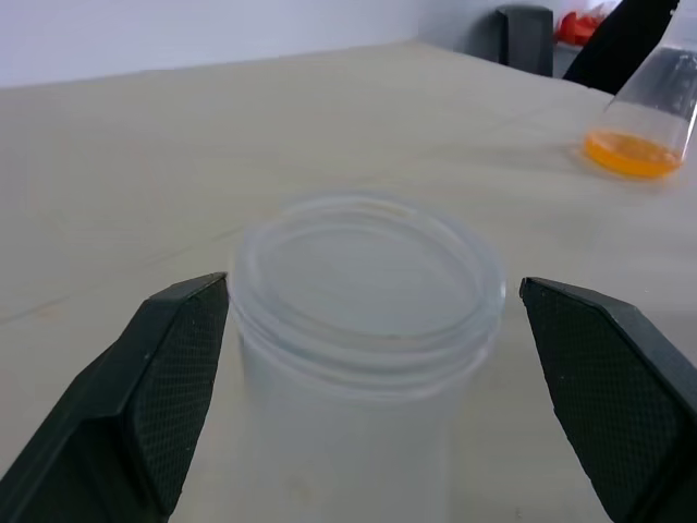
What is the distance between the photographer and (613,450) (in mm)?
68

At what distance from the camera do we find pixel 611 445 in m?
0.068

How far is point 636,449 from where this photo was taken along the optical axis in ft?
0.208

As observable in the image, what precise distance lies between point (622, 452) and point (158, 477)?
2.81 inches

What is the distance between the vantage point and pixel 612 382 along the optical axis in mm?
68

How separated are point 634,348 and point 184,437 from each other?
74mm

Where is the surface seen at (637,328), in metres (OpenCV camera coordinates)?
(0.048, 0.011, 0.069)

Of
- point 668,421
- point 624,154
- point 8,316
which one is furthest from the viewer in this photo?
point 624,154

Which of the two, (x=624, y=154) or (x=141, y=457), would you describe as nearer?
(x=141, y=457)

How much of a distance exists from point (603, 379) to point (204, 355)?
70 millimetres

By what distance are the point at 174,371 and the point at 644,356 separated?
0.072m

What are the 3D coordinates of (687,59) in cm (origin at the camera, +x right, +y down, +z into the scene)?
(32.0, -19.1, 39.6)

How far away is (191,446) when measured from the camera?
74 mm

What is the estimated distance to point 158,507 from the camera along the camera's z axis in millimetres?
65

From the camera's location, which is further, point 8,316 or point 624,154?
point 624,154

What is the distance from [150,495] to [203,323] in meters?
0.029

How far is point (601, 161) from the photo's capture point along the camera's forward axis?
1.501 feet

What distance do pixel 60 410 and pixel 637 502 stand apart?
0.275 feet

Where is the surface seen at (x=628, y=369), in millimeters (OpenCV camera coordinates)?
(43, 17, 65)

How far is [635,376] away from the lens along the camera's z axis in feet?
0.209

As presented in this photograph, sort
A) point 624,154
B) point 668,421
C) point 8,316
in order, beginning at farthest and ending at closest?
1. point 624,154
2. point 8,316
3. point 668,421

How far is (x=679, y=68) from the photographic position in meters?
0.399
